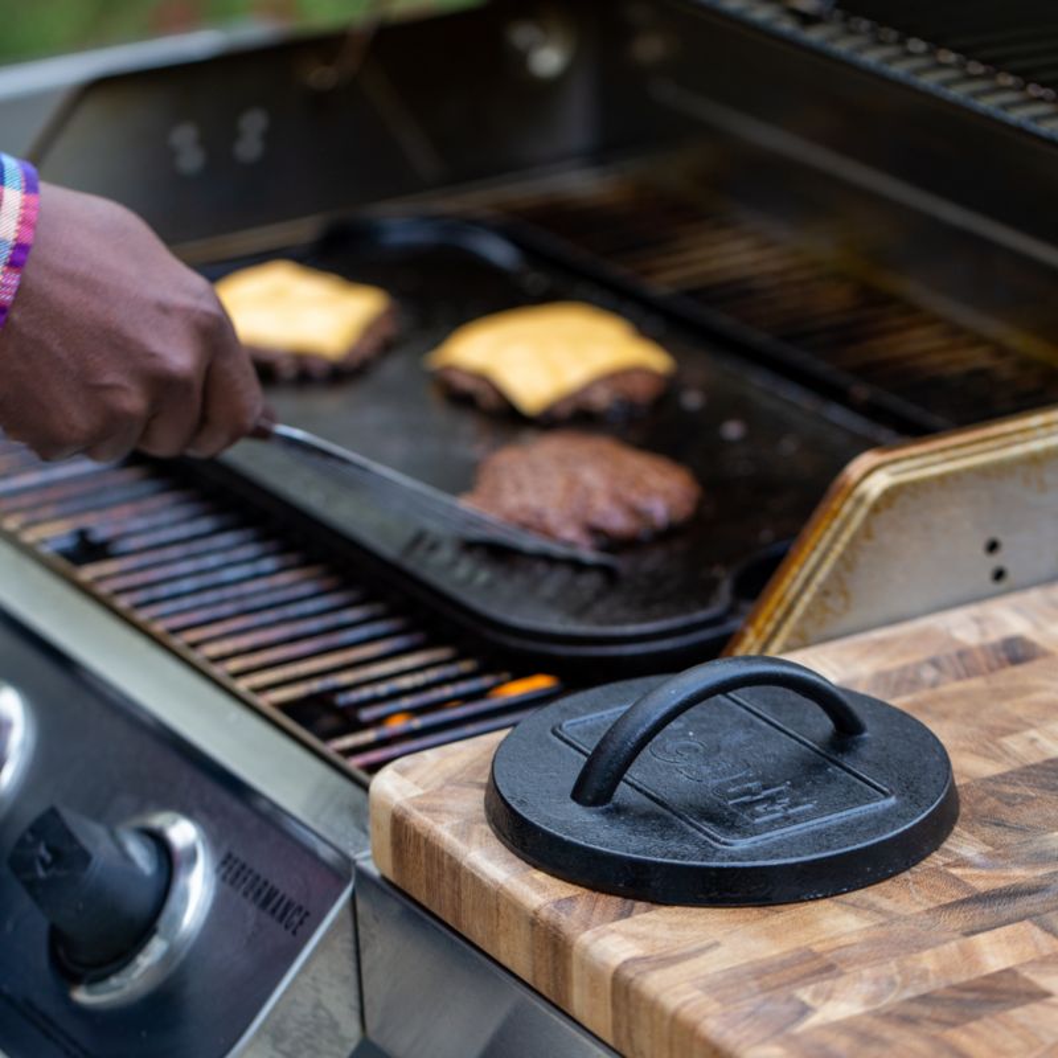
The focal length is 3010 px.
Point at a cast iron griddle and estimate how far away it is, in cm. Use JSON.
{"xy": [446, 447], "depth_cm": 140.9}
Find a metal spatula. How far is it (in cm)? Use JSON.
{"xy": [423, 500], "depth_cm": 126.8}
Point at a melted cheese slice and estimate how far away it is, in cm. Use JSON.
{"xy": [548, 352], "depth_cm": 145.6}
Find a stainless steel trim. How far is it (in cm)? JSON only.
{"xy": [168, 921], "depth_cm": 109.0}
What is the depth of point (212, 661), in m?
1.211
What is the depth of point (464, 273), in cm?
161.8
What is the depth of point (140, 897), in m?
1.085
